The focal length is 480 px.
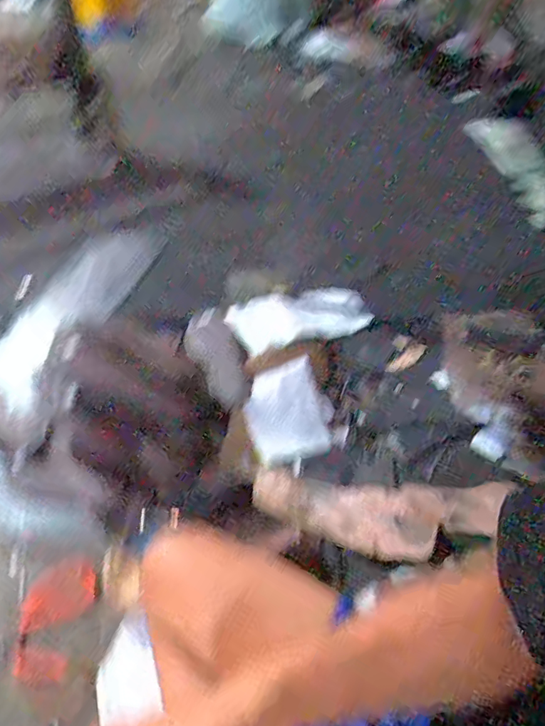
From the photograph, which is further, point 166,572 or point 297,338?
point 297,338

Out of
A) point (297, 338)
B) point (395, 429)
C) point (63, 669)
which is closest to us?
point (63, 669)

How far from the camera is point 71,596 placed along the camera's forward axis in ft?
2.02

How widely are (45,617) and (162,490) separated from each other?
20.6 centimetres

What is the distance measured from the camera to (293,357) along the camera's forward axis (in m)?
0.85

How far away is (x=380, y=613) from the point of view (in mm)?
578

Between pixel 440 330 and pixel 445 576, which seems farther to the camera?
pixel 440 330

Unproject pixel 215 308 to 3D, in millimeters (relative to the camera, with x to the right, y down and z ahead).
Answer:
(-115, -110, 966)

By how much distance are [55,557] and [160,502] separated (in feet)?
0.51

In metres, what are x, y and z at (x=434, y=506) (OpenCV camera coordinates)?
(0.232, 0.206, 0.681)

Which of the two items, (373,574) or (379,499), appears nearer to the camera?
(373,574)

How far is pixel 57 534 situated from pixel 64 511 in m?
0.03

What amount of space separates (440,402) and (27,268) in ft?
2.89

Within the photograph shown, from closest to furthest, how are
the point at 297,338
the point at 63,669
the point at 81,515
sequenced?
the point at 63,669
the point at 81,515
the point at 297,338

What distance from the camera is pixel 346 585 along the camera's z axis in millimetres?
606

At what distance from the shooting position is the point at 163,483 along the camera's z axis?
0.69m

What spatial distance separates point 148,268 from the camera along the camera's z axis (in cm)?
95.1

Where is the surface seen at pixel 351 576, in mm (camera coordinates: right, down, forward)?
(101, 275, 615)

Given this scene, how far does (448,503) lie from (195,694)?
0.41 metres

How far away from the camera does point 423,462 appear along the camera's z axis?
2.598 feet

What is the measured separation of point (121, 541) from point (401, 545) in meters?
0.38

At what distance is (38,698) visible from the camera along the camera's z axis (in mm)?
544

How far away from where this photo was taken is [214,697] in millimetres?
452
